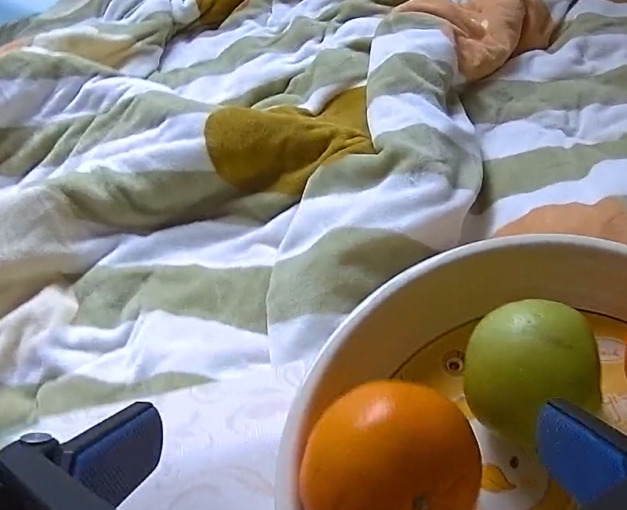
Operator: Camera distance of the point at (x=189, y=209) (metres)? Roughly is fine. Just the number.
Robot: 0.57
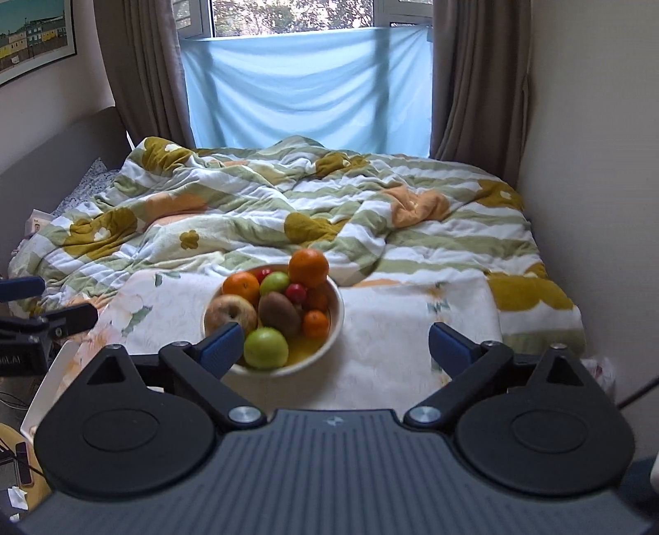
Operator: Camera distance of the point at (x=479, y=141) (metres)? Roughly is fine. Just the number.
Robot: 1.25
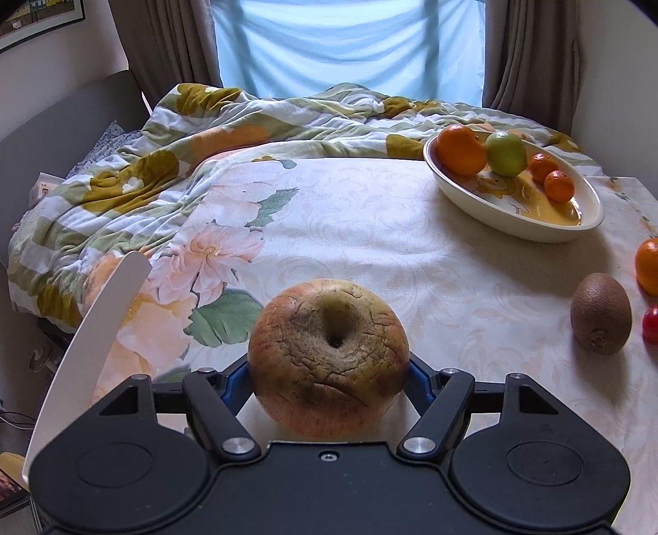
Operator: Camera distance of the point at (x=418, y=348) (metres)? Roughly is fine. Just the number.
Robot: 0.17
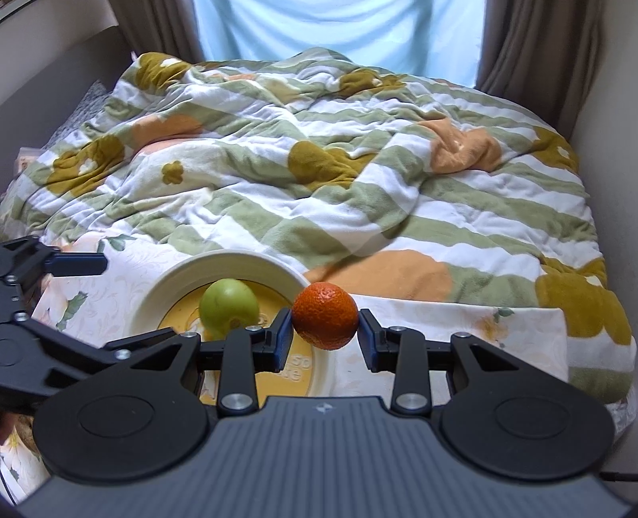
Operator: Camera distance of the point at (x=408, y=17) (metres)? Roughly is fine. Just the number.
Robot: 0.91
